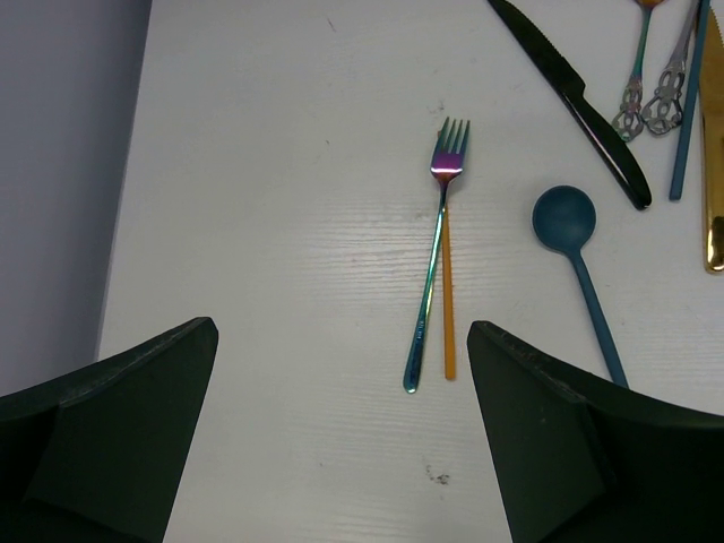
Depth estimate for the point at (162,404), please.
[a] 20.4cm
[b] 11.0cm
[c] 6.0cm
[d] 37.7cm
[b] 11.0cm
How far from the fork located at (433,255) is the point at (134,292)?
[a] 6.8cm
[b] 13.1cm
[c] 25.5cm
[c] 25.5cm
Which of the point at (302,509) and the point at (134,292) is at the greater distance from the camera?
[a] the point at (134,292)
[b] the point at (302,509)
[a] the point at (134,292)
What distance is the fork located at (433,255) from the camera at?
[a] 32.2cm
[b] 21.2cm
[c] 13.9cm
[d] 49.0cm
[a] 32.2cm
Which is farther away in this picture, the point at (49,307) or the point at (636,234)?
[a] the point at (636,234)
[b] the point at (49,307)
[b] the point at (49,307)
How far off is the point at (579,327) from whoever took this picture?
[a] 29.2cm
[b] 14.9cm
[c] 3.9cm
[d] 7.6cm
[a] 29.2cm
Estimate depth: the point at (492,216).
[a] 32.2cm
[b] 46.8cm
[a] 32.2cm
